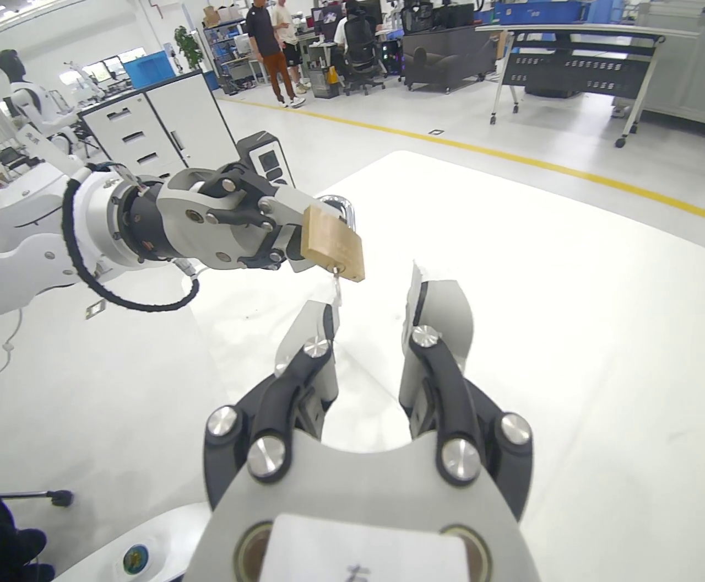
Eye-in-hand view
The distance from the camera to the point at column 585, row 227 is 39.6cm.
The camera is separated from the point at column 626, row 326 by 28.2cm.
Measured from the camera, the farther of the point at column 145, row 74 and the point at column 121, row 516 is the point at column 145, row 74.
